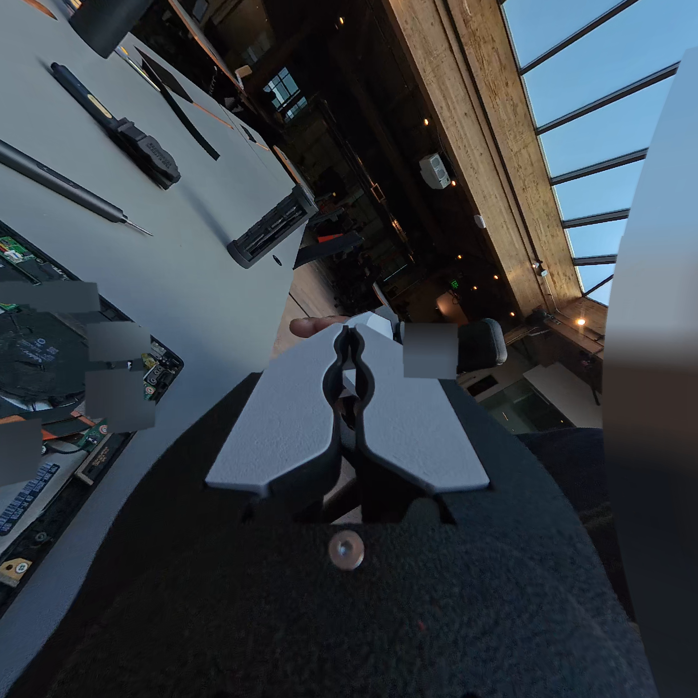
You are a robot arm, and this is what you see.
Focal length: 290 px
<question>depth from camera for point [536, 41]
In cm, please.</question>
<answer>about 400 cm</answer>
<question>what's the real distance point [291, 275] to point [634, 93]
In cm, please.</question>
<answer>about 552 cm</answer>
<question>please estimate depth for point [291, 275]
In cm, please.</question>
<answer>about 85 cm</answer>
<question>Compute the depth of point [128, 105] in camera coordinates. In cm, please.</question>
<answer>about 55 cm</answer>
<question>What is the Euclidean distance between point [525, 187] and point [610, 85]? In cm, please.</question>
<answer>about 141 cm</answer>
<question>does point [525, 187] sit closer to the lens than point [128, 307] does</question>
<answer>no</answer>
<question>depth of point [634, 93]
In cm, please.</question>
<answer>about 365 cm</answer>
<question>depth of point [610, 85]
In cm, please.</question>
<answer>about 376 cm</answer>
